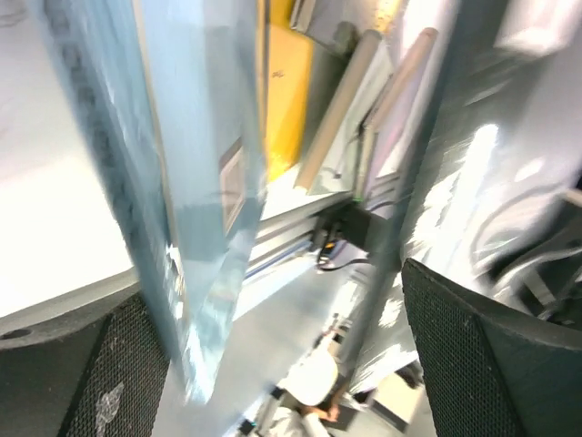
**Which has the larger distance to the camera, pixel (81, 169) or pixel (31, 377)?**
Pixel (81, 169)

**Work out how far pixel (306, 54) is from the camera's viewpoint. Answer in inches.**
Approx. 10.6 in

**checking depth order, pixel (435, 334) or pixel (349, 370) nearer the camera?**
Pixel (435, 334)

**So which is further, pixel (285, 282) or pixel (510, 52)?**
Pixel (285, 282)

